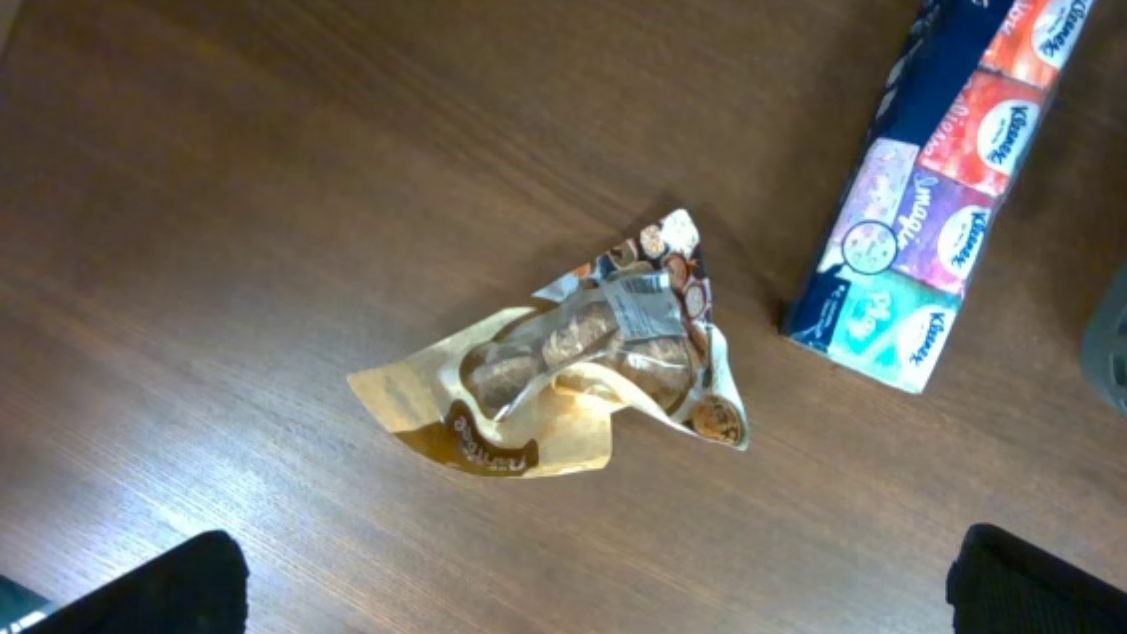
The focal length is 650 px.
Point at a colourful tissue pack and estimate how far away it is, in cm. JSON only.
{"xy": [996, 30], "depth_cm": 31.1}
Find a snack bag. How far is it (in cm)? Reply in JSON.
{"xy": [499, 403], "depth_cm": 35.4}
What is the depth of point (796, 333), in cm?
33.6
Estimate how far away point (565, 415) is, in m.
0.368
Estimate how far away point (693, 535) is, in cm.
39.6
